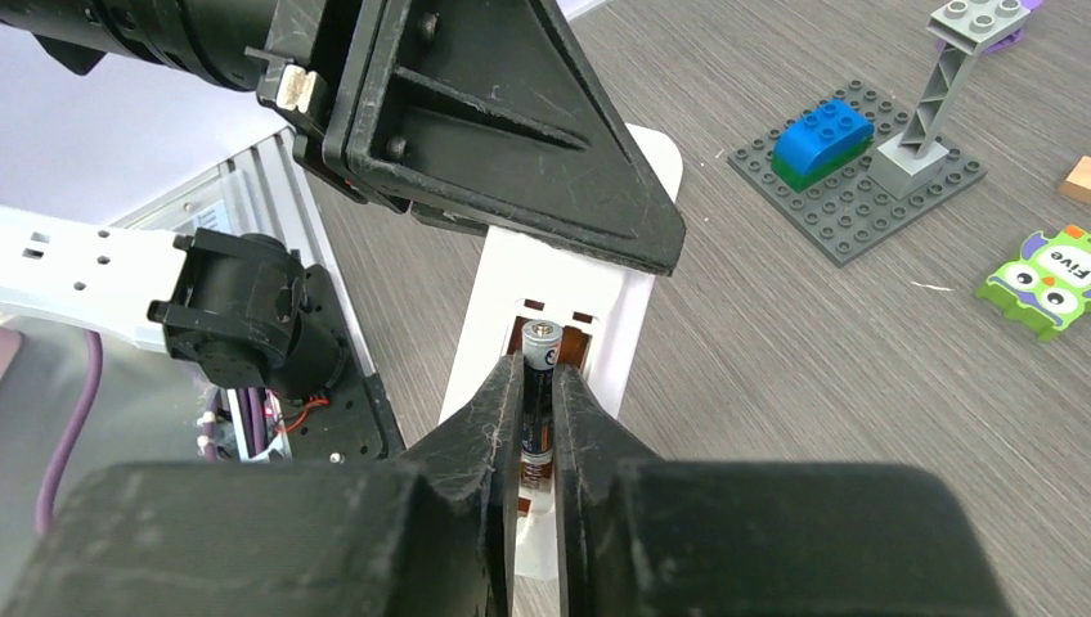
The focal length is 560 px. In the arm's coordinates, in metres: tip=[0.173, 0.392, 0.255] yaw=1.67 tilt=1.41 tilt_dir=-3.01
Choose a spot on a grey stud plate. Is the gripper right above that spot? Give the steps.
Grey stud plate: pixel (843, 212)
Spot straight below the gripper: (537, 373)
Offset right in the image ≈ 0.170 m
Offset up in the image ≈ 0.204 m
Image right, in the arm's axes = (cos(yaw), sin(yaw)) = (cos(1.67), sin(1.67)) = (-0.099, 0.995)
Image up, in the arm's axes = (-sin(yaw), cos(yaw)) = (-0.995, -0.099)
Move = offset right · image right + offset up · image up = 0.170 · (-0.099, 0.995) + 0.204 · (-0.995, -0.099) = (-0.220, 0.149) m
New position = tip + move = (0.173, 0.392) + (-0.220, 0.149) = (-0.047, 0.541) m
Distance to move = √((-0.220)² + 0.149²) = 0.266 m
Lined up (within 0.02 m)? 0.266 ≥ 0.02, so no
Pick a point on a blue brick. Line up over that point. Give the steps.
Blue brick: pixel (831, 129)
Spot straight below the gripper: (537, 373)
Offset right in the image ≈ 0.165 m
Offset up in the image ≈ 0.245 m
Image right, in the arm's axes = (cos(yaw), sin(yaw)) = (cos(1.67), sin(1.67)) = (-0.099, 0.995)
Image up, in the arm's axes = (-sin(yaw), cos(yaw)) = (-0.995, -0.099)
Move = offset right · image right + offset up · image up = 0.165 · (-0.099, 0.995) + 0.245 · (-0.995, -0.099) = (-0.260, 0.140) m
New position = tip + move = (0.173, 0.392) + (-0.260, 0.140) = (-0.087, 0.532) m
Distance to move = √((-0.260)² + 0.140²) = 0.295 m
Lined up to begin with (within 0.02 m)? 0.295 ≥ 0.02, so no
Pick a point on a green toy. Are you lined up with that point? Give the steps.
Green toy: pixel (1040, 286)
Spot straight below the gripper: (537, 373)
Offset right in the image ≈ 0.263 m
Offset up in the image ≈ 0.124 m
Image right, in the arm's axes = (cos(yaw), sin(yaw)) = (cos(1.67), sin(1.67)) = (-0.099, 0.995)
Image up, in the arm's axes = (-sin(yaw), cos(yaw)) = (-0.995, -0.099)
Move = offset right · image right + offset up · image up = 0.263 · (-0.099, 0.995) + 0.124 · (-0.995, -0.099) = (-0.149, 0.249) m
New position = tip + move = (0.173, 0.392) + (-0.149, 0.249) = (0.024, 0.641) m
Distance to move = √((-0.149)² + 0.249²) = 0.290 m
Lined up (within 0.02 m)? 0.290 ≥ 0.02, so no
